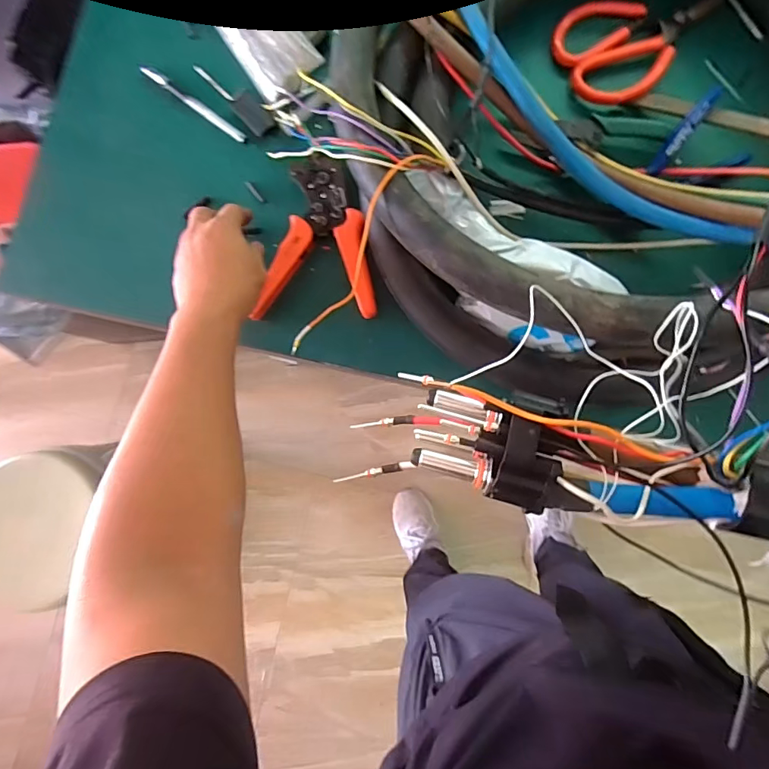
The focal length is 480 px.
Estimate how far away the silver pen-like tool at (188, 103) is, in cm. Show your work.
Edges: (141, 66), (245, 141)
True size across the view ≈ 13.9 cm
Size in the image = √((245 - 141)² + (141 - 66)²) = 128 px
Depth = focal length · true size / size in the image = 480 · 13.9 / 128 = 52.1 cm
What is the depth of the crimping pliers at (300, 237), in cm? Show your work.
Edges: (340, 162), (253, 319)
True size across the view ≈ 17.9 cm
Size in the image = √((340 - 253)² + (319 - 162)²) = 179 px
Depth = focal length · true size / size in the image = 480 · 17.9 / 179 = 48.0 cm
